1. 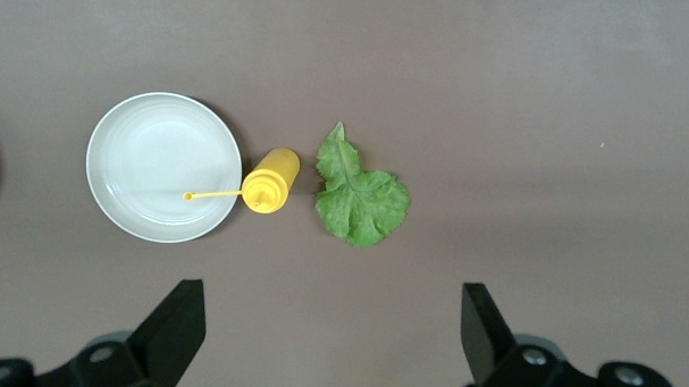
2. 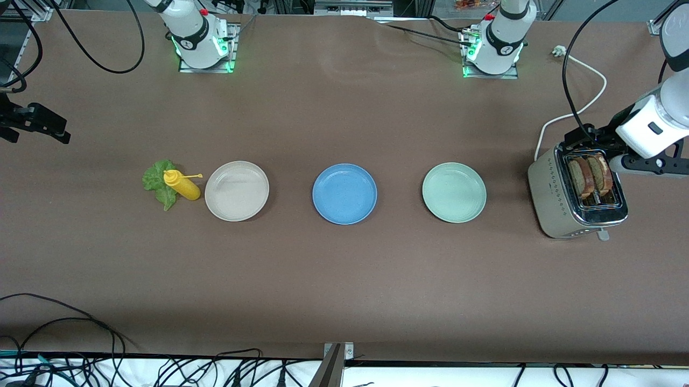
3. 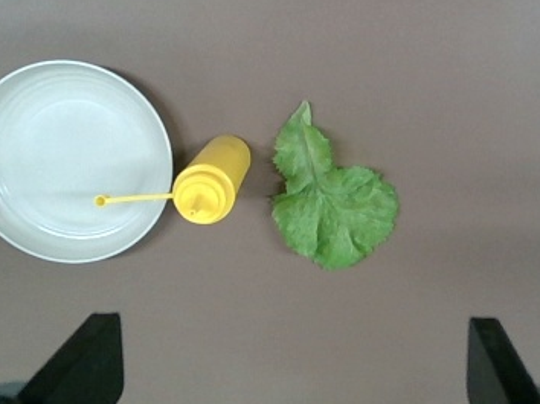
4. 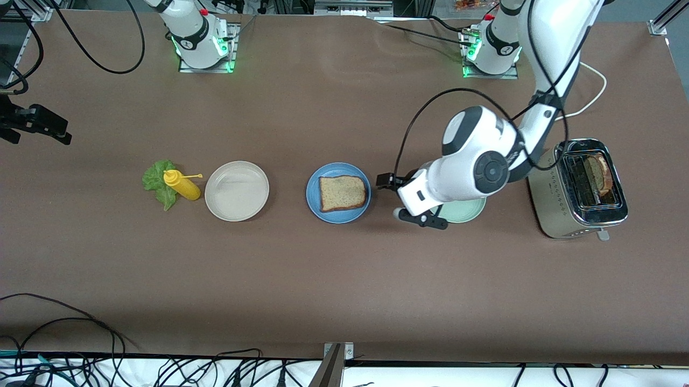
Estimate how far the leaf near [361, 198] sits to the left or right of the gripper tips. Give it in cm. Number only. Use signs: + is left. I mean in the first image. -0.9
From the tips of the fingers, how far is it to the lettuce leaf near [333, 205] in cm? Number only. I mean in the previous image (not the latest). 42.6
